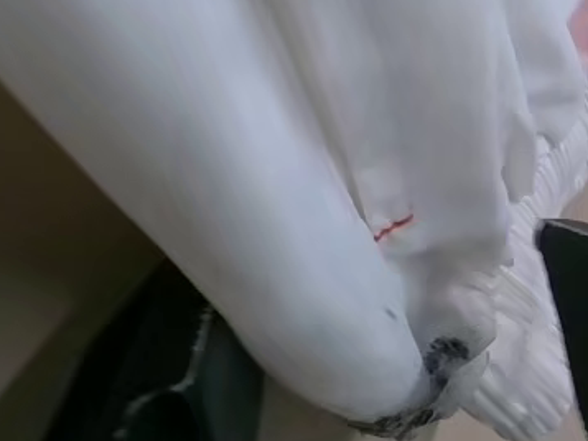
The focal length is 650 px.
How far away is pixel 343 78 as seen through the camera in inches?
2.82

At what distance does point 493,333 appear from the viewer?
0.097 m

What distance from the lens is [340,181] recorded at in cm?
7.5

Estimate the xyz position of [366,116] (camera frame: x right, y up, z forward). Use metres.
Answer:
(0.009, 0.012, 0.075)

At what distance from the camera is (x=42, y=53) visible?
0.240 feet

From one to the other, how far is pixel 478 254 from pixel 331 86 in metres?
0.035

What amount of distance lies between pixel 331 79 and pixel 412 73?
1.1 centimetres

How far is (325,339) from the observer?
2.66 inches

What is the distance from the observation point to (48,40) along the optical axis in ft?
0.239

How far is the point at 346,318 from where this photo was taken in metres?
0.069

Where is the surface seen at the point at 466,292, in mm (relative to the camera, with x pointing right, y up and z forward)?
(25, -10, 93)

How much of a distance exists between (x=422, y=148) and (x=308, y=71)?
20mm

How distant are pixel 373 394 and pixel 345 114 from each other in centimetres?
3.2

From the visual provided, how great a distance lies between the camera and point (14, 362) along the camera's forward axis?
7.6cm

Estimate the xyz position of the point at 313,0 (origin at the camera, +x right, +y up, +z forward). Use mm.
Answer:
(2, 23, 67)

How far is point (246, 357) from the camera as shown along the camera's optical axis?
72mm

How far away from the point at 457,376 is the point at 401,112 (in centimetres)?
4.0
